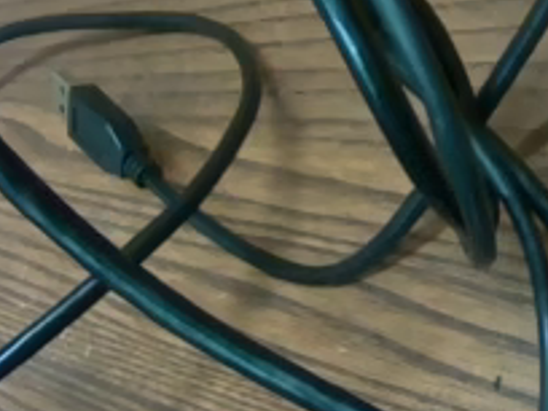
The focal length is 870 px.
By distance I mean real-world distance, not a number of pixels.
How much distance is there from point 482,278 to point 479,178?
0.05 m

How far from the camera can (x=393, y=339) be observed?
18.4 centimetres

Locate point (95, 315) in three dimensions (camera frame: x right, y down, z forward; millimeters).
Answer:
(-47, 31, 251)

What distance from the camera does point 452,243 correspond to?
184 millimetres

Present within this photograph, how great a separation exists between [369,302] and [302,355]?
21mm

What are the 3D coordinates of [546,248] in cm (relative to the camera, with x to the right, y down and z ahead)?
(5.2, 0.8, 16.1)

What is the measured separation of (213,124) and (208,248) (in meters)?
0.04

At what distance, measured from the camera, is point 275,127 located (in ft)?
0.76

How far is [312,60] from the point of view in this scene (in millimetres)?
233

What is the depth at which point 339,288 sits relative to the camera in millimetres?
199

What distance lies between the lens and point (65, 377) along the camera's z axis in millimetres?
249

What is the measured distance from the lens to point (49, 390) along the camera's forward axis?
9.90 inches

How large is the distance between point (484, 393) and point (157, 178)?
0.378ft

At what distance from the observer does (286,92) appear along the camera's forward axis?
0.770ft

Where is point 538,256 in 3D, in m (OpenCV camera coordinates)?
(0.050, 0.009, 0.159)

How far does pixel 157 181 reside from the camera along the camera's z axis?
24.4 centimetres
